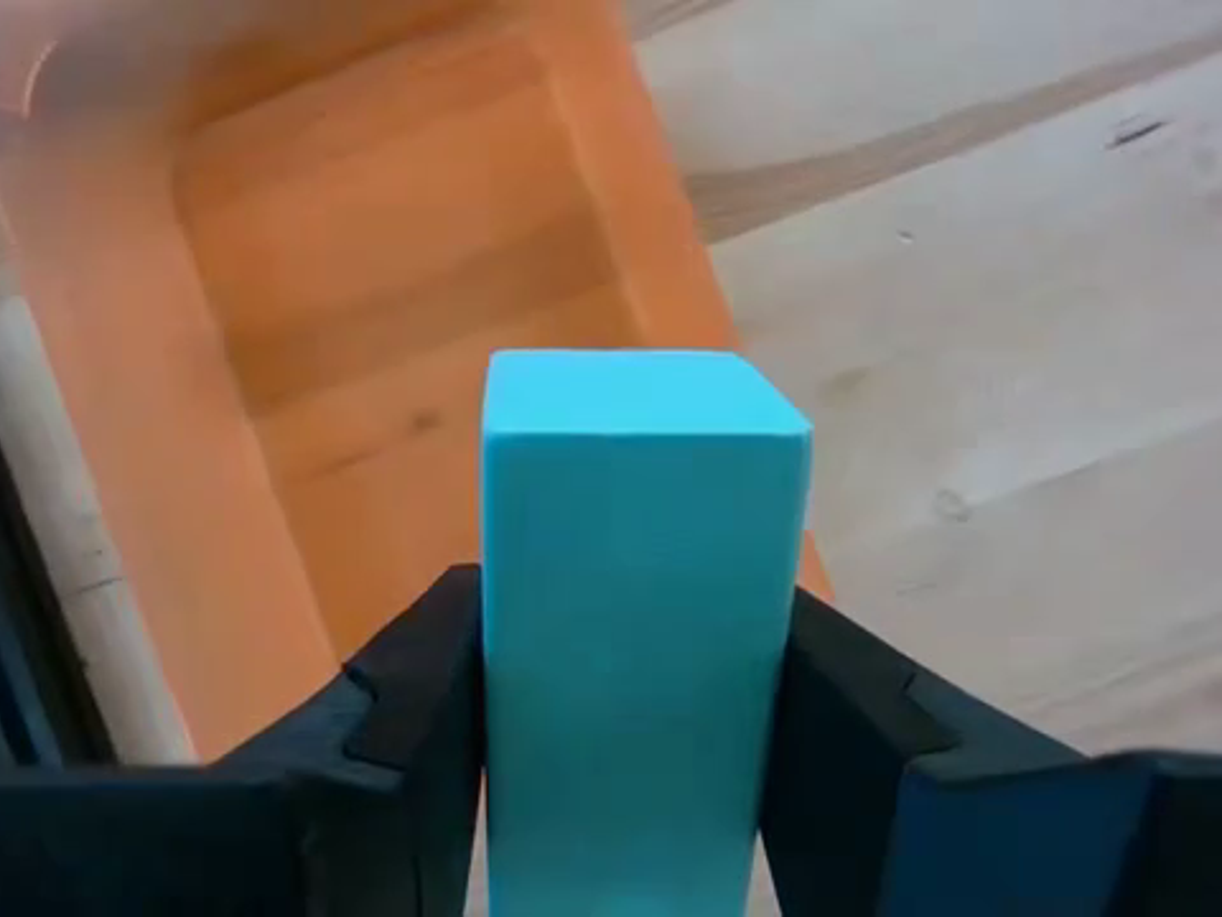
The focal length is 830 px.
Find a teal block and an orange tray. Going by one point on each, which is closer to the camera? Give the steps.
Teal block: at (645, 459), depth ≈ 7.4 cm
Orange tray: at (334, 194), depth ≈ 22.3 cm
Compare the depths: 7.4 < 22.3
Answer: teal block
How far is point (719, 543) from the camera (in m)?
0.077
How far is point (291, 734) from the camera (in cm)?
6.3
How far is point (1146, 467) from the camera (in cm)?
21.3
